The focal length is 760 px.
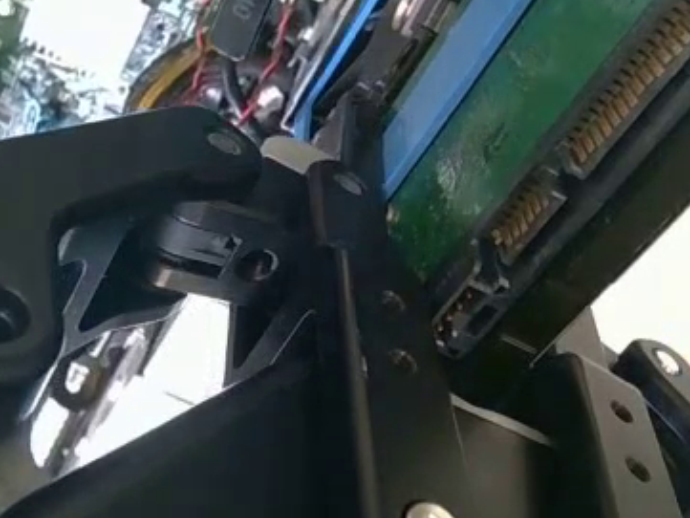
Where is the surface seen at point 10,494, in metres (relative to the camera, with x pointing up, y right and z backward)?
(-0.020, -0.029, -0.068)

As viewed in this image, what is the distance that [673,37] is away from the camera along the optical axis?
87mm

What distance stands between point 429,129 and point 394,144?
1.1 cm

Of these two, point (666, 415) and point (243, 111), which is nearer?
point (666, 415)

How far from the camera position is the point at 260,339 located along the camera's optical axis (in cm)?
10.7

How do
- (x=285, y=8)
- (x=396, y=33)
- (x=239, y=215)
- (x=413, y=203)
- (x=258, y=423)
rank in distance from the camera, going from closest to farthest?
(x=258, y=423)
(x=239, y=215)
(x=413, y=203)
(x=396, y=33)
(x=285, y=8)

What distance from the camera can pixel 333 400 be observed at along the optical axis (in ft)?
0.263

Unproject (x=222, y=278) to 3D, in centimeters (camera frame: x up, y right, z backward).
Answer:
(-0.2, -1.7, -10.7)

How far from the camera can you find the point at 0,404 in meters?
0.068

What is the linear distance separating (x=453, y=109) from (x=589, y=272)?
40 mm

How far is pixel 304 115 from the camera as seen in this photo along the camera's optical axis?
20.2 cm

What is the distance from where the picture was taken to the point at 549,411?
10.3 centimetres

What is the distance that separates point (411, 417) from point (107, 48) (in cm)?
30.3

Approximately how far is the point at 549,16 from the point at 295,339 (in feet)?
0.203

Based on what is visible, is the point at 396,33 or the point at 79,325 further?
the point at 396,33

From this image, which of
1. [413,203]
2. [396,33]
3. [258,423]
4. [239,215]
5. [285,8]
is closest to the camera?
[258,423]

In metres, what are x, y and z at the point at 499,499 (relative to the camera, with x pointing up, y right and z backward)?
(-0.027, 0.017, -0.085)

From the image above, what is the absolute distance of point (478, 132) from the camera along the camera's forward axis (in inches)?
4.66

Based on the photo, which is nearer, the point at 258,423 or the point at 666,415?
the point at 258,423

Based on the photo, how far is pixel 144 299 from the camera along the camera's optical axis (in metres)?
0.104

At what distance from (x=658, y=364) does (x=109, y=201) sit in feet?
0.275

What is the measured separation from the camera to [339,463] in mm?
74

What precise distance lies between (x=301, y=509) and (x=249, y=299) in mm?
42
